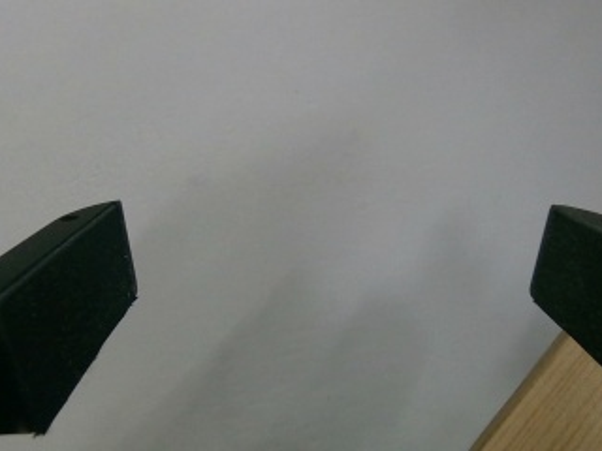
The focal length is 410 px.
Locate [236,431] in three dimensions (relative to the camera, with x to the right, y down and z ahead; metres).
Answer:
(-0.019, 0.062, 0.122)

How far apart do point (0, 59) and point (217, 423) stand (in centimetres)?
21.8

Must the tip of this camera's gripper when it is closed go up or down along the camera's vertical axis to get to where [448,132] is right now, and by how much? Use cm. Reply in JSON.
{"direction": "up", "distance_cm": 3.9}

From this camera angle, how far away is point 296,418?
0.399ft

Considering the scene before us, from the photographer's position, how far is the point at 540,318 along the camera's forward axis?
0.413 ft

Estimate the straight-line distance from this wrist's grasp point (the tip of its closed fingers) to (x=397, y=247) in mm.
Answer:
38

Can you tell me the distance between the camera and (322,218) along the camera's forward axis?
149mm

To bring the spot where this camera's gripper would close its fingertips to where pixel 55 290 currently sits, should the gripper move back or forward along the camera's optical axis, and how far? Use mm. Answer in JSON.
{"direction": "back", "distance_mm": 42}

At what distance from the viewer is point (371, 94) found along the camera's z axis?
173mm

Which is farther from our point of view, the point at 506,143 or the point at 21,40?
the point at 21,40

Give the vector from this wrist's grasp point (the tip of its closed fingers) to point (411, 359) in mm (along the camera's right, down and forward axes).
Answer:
(23, 39, 14)

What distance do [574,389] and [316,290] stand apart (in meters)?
0.081

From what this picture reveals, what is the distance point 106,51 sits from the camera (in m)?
0.207

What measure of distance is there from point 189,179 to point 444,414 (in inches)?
4.84

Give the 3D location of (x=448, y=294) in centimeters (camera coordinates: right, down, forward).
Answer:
(4.8, 2.2, 13.2)

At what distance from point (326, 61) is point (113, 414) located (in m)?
0.162

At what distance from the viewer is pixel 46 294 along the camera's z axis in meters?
0.067

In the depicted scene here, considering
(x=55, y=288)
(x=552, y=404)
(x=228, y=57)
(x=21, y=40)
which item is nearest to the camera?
(x=55, y=288)

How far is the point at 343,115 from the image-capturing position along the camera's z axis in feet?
0.558

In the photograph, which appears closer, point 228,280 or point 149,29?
point 228,280

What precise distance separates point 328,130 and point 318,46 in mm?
51

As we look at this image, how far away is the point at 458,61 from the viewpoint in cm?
17.6

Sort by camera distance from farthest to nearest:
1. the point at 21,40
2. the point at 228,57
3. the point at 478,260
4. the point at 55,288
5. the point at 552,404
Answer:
the point at 21,40 > the point at 228,57 > the point at 478,260 > the point at 552,404 > the point at 55,288

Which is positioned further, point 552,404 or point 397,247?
point 397,247

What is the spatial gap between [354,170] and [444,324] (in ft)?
0.213

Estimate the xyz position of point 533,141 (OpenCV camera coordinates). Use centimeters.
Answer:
(8.8, -3.2, 15.3)

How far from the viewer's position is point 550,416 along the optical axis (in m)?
0.113
